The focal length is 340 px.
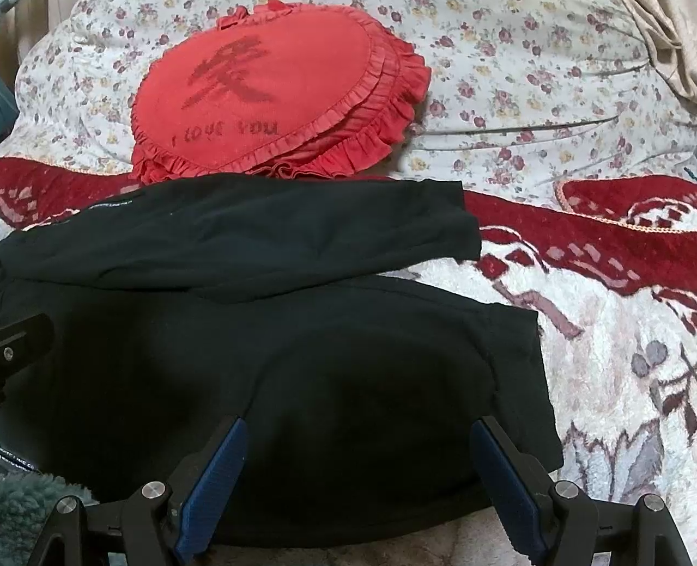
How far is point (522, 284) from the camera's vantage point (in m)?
0.240

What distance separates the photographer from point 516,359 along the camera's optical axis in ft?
0.609

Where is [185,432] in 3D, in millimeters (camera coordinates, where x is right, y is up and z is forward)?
(-92, -81, 159)

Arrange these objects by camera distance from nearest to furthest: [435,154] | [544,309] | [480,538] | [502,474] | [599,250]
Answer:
[502,474] → [480,538] → [544,309] → [599,250] → [435,154]

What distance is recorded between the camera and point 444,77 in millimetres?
448

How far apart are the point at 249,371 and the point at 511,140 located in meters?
0.516

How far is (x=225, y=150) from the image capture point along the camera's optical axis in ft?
1.143

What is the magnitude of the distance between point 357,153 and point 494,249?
0.210 metres

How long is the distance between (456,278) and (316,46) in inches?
13.69

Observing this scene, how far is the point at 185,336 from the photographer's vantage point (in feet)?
0.637

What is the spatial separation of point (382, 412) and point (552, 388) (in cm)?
11.7

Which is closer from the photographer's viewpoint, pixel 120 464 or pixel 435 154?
pixel 120 464

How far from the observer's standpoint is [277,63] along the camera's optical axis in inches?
13.74

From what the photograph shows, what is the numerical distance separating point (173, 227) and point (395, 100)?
0.312 metres

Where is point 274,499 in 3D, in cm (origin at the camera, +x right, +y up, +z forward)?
(-3.8, -10.8, 14.0)

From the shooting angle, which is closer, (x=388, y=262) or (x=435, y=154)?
(x=388, y=262)

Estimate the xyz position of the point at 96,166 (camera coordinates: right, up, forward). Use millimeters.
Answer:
(-441, 226, 448)

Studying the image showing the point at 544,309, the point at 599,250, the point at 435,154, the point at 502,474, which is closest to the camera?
the point at 502,474

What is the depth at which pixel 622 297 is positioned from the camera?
0.805ft

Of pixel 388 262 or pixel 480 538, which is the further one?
pixel 388 262

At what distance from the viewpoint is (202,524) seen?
0.204ft

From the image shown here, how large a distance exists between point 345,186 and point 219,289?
0.501ft

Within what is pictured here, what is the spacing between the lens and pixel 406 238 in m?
0.253
